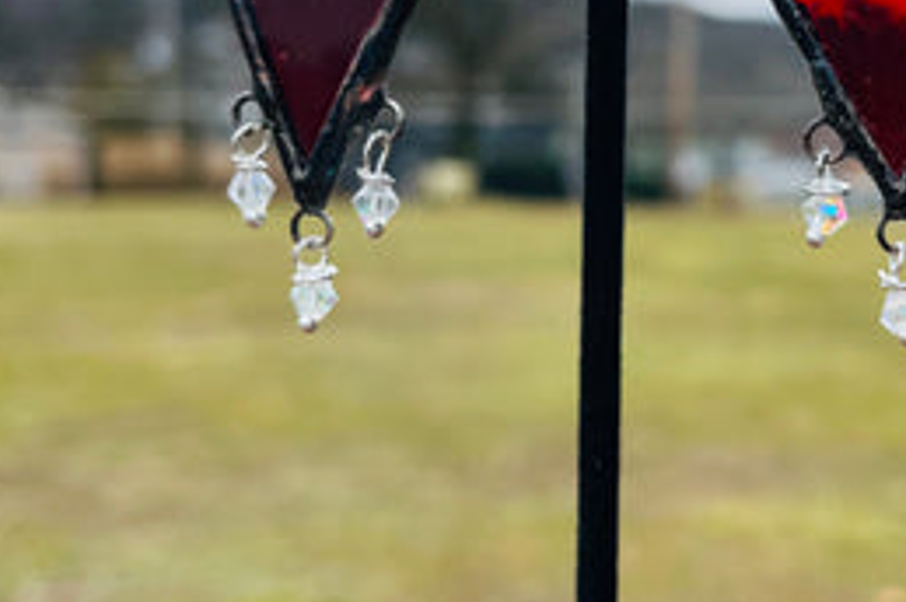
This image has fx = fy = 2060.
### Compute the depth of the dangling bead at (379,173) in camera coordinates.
About 18.7 cm from the camera.

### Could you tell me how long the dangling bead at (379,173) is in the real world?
1.2 cm or so.

